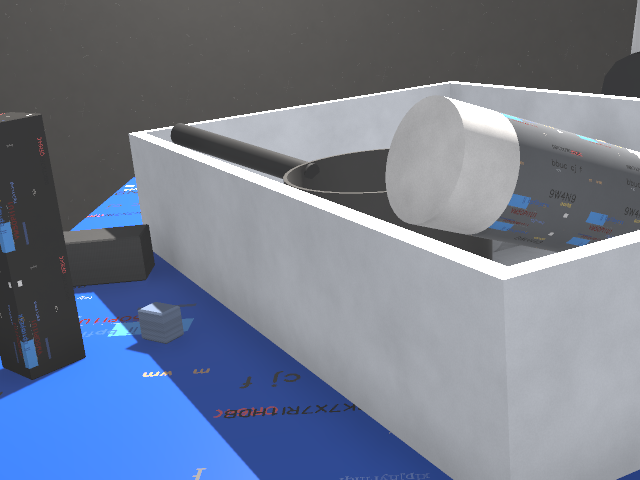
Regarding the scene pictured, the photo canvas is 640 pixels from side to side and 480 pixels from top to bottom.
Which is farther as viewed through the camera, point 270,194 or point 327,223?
point 270,194

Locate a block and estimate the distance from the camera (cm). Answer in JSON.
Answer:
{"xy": [160, 322], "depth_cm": 65.2}

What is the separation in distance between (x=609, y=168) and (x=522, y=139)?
0.070 meters

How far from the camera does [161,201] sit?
83.4cm

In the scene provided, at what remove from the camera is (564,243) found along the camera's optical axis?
21.38 inches

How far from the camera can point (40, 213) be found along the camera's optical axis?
0.604 m

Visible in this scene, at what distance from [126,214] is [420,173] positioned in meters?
0.634

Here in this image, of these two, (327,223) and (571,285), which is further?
(327,223)

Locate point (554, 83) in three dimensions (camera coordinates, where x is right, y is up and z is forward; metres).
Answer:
(0.906, 0.605, 3.391)

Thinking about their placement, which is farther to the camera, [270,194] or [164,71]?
[164,71]

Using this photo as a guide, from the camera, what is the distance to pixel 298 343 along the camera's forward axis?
1.959 feet

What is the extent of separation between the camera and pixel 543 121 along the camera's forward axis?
35.77 inches

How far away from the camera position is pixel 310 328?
57.3cm

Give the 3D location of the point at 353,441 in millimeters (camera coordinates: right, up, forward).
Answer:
(19, -113, 493)

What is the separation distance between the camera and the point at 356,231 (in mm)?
485

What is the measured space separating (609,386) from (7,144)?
0.404m

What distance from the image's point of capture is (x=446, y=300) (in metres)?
0.417

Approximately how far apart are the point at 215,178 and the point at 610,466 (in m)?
0.371
